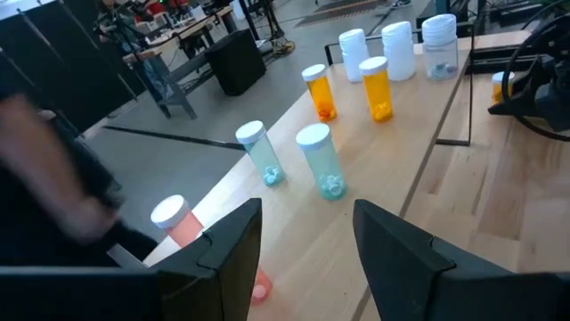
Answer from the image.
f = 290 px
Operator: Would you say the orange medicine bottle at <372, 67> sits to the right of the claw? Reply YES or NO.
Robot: YES
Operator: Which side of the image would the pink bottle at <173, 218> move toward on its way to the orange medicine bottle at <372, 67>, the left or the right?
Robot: right
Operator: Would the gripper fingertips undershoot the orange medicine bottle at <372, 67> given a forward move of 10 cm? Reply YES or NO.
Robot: YES
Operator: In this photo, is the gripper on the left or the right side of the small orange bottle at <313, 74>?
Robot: left
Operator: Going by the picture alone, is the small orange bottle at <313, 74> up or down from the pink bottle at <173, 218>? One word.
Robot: up
